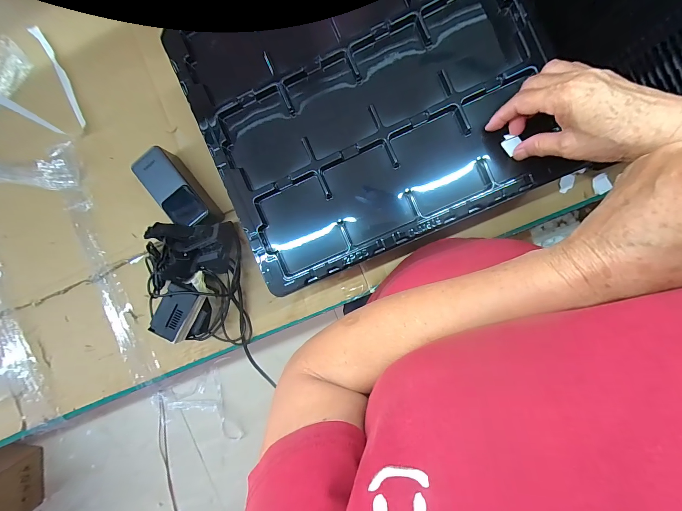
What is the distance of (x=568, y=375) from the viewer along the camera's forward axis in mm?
136

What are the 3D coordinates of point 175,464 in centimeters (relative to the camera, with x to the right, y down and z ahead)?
(-72.6, 91.8, 132.3)

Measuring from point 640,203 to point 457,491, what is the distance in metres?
0.17

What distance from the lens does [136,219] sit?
0.48 meters

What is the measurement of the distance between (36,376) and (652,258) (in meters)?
0.77

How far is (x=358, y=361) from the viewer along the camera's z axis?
0.704ft

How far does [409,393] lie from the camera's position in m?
0.16

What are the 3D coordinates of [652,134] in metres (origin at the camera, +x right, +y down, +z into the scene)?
(0.224, -0.087, 0.217)

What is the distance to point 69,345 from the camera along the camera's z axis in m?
0.51

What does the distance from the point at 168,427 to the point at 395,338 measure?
1.46m

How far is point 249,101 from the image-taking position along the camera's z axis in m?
0.34

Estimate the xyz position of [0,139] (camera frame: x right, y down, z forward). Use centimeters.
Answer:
(-58.1, -19.8, 51.5)

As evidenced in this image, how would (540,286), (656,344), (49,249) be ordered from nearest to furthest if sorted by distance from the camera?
(656,344)
(540,286)
(49,249)

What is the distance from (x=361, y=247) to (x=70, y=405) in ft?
2.02

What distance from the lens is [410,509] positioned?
120mm

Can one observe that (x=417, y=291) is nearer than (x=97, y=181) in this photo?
Yes

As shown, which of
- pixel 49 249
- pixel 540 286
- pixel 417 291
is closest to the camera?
pixel 540 286

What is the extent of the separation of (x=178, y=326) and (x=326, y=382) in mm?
293

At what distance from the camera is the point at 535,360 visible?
0.15 metres

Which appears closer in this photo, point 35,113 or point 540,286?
point 540,286

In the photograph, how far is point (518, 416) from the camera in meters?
0.13

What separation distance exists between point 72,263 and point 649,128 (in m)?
0.83
